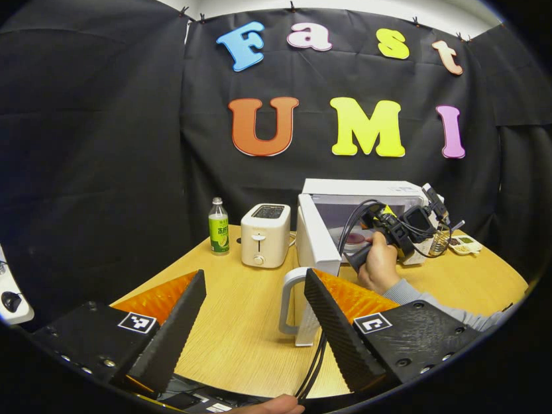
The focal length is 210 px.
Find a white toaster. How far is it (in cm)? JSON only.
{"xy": [265, 234], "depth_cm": 53.5}
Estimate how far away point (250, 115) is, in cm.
90.9
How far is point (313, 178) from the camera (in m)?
0.882
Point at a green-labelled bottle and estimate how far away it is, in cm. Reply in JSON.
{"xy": [219, 226], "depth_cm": 60.4}
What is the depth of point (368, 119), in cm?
82.1
